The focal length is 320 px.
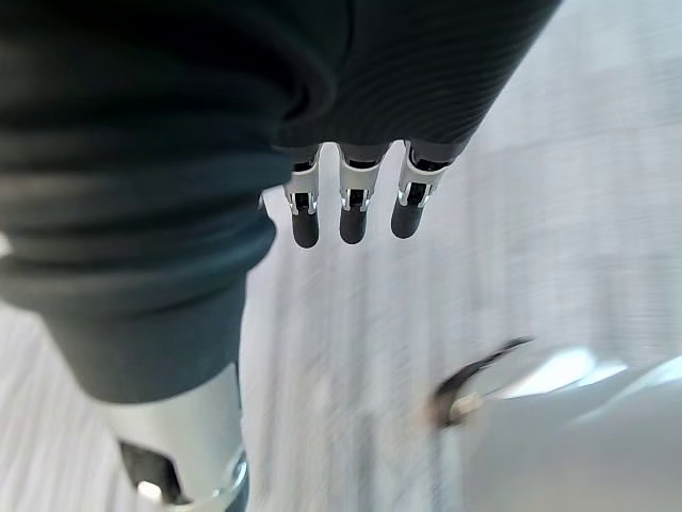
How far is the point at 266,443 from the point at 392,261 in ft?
1.41

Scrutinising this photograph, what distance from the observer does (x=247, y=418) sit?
66.0cm

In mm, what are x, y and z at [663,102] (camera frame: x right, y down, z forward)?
(524, -265, 496)

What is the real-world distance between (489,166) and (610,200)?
0.19 meters

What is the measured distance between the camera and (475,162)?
0.59 m

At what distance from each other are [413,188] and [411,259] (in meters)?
0.47

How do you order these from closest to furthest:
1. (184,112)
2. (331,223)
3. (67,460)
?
(184,112) < (331,223) < (67,460)

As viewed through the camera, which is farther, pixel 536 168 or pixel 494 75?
pixel 536 168

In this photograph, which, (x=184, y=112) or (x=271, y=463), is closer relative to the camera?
(x=184, y=112)

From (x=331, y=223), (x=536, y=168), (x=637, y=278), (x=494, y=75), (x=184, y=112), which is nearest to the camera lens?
(x=184, y=112)

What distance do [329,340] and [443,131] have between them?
56.9 cm

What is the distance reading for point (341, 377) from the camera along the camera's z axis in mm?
602

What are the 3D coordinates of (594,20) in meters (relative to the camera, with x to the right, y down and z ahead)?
(0.469, -0.448, 0.563)

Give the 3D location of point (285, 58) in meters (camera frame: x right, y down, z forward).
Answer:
(-0.007, -0.033, 0.050)

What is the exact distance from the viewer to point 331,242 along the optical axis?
67.1cm

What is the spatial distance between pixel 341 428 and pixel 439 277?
12.73 inches

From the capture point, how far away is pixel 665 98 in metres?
0.50

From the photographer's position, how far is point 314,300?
0.66 metres

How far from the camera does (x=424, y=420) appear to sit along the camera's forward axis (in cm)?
53.3

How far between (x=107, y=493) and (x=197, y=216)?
40.86 inches

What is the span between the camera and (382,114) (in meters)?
0.08

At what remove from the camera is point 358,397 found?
0.58 m

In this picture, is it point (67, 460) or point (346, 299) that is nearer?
point (346, 299)
